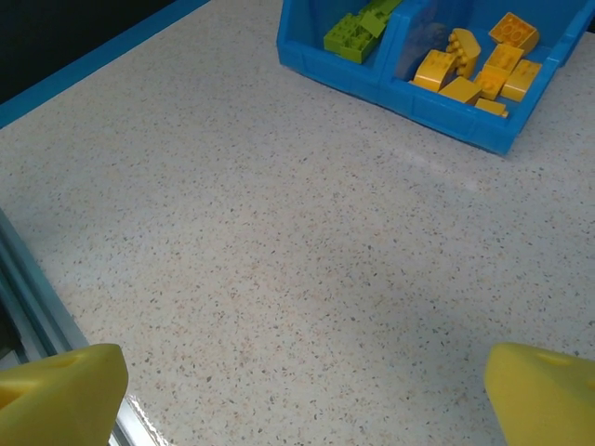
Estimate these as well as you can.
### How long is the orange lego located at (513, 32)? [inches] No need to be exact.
2

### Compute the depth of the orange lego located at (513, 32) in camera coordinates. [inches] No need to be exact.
18

